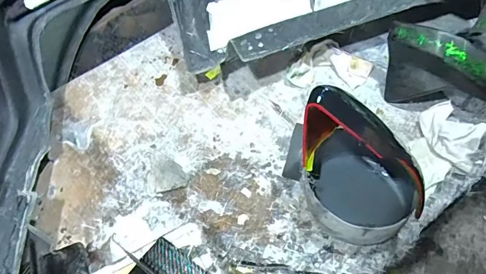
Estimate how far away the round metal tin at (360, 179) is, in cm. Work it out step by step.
Opposite edges: (308, 162), (405, 223)
Physical size ≈ 19.5 cm
Size in the image = sqrt((405 - 308)^2 + (223 - 162)^2) = 115 px
Focal length ≈ 380 px
Distance from the camera = focal length * physical size / size in the image = 380 * 19.5 / 115 = 64.4 cm
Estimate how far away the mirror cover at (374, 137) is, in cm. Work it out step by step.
Opposite edges: (303, 123), (423, 179)
Physical size ≈ 18.8 cm
Size in the image = sqrt((423 - 303)^2 + (179 - 123)^2) = 132 px
Distance from the camera = focal length * physical size / size in the image = 380 * 18.8 / 132 = 54.1 cm
